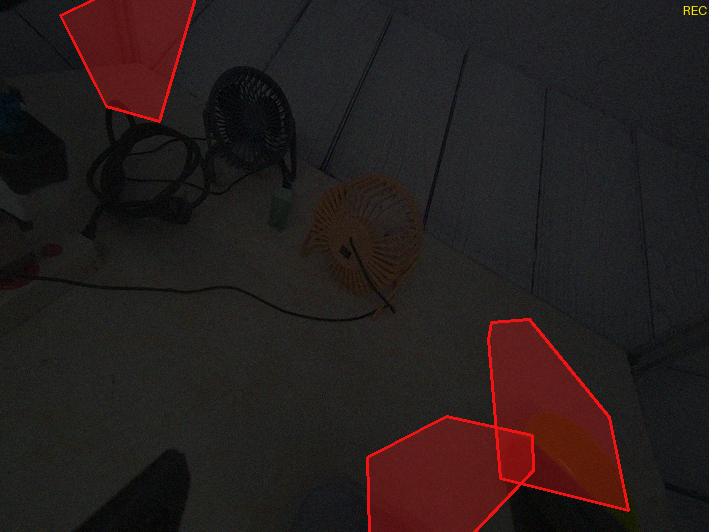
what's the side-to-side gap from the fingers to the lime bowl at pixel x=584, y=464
Right by 0.261 meters

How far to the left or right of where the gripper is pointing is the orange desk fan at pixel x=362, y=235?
Right by 0.031 meters

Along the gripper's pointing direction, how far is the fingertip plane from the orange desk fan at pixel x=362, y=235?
0.262 meters

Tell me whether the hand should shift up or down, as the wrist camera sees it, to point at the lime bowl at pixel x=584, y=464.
Down

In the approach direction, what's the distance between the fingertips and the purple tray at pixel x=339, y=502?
0.084 meters

